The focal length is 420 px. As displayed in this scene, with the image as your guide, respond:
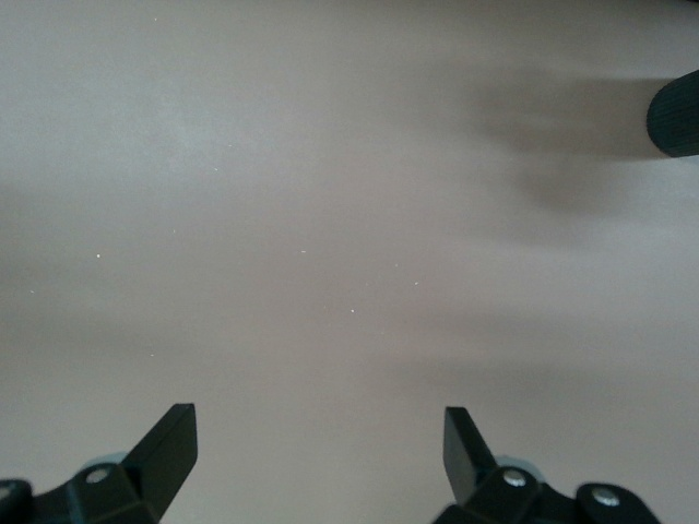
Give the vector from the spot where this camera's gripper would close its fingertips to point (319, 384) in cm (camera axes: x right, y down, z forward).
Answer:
(-3.3, 10.3, 40.3)

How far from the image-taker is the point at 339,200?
21.00 inches

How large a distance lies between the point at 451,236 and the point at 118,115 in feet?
1.453

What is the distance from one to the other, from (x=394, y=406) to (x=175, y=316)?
1.037 feet

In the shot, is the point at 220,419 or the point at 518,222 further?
the point at 220,419

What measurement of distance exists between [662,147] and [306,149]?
17.29 inches

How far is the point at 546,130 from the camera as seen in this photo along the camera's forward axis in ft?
1.711

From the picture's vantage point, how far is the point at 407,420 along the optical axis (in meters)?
0.573

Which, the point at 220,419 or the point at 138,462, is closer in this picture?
the point at 138,462

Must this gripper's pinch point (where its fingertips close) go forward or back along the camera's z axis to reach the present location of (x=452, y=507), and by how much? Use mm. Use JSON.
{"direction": "back", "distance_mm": 74}

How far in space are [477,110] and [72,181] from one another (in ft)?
1.692

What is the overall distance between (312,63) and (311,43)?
0.079 feet

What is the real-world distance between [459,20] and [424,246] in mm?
276

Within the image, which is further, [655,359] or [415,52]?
[655,359]

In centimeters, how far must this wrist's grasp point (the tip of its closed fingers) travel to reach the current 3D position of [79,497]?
8.4

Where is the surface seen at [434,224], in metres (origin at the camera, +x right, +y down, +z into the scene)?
(0.104, -0.050, 0.537)

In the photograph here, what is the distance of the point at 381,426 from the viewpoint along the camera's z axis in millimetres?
574

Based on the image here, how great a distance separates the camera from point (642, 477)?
0.584 meters

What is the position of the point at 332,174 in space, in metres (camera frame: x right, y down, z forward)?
(-0.025, -0.112, 0.529)

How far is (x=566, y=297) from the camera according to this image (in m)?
0.550

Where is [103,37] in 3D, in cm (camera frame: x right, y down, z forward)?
(-30.2, -27.4, 50.7)

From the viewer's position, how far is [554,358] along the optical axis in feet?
1.842

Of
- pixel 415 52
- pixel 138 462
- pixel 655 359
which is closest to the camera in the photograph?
pixel 138 462

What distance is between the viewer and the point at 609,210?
0.535 m

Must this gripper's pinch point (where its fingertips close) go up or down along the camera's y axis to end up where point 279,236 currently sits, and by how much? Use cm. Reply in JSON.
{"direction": "up", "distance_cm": 9.5}

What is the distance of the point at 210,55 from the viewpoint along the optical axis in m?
0.510

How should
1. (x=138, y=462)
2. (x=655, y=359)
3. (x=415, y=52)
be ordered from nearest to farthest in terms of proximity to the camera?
(x=138, y=462)
(x=415, y=52)
(x=655, y=359)
